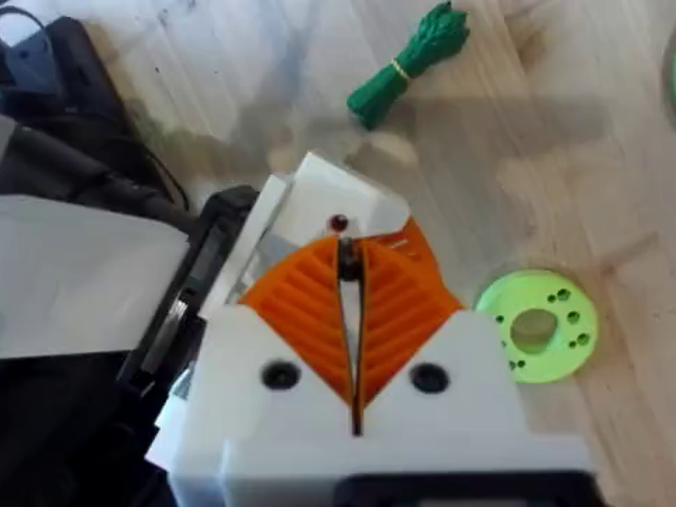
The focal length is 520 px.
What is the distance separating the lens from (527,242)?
38.8 cm

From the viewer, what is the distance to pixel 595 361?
40.2cm

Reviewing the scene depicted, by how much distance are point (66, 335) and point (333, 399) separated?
0.428ft

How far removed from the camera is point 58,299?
7.30 inches

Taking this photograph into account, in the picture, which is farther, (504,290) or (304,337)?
(504,290)

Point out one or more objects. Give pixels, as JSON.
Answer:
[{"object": "screw", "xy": [338, 227]}]

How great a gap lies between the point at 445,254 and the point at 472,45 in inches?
6.02

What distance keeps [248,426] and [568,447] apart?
0.061 metres

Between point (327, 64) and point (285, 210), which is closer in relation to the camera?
point (285, 210)

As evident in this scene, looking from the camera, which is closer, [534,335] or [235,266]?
[235,266]

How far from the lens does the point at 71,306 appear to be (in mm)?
191

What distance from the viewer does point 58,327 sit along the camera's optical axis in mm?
189

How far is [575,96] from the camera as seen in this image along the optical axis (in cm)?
35.7

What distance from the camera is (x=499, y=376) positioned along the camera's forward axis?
11.6 cm

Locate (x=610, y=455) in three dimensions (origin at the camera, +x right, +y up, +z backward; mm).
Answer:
(222, -165, -420)

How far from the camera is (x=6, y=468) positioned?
1160 millimetres

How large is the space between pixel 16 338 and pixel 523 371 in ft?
1.109

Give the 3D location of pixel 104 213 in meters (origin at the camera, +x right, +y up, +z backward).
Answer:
(-0.089, 0.015, -0.197)
